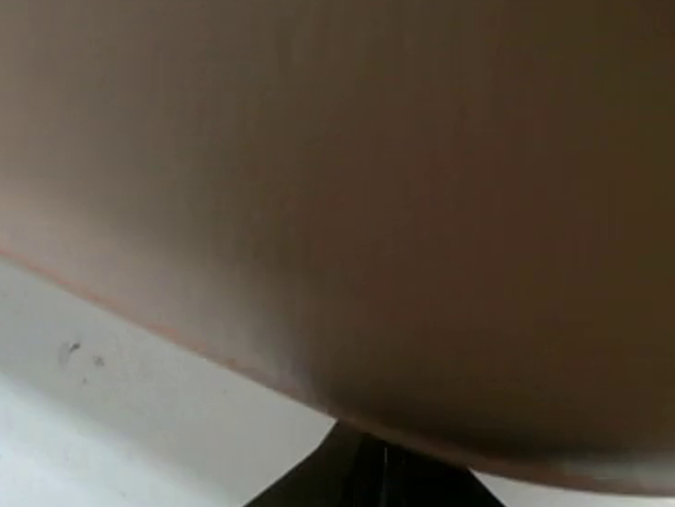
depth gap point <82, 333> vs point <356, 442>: 152 mm
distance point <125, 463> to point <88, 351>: 41 mm
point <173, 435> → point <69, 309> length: 60 mm
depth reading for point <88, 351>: 260 mm
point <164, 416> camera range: 247 mm
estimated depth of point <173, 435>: 245 mm
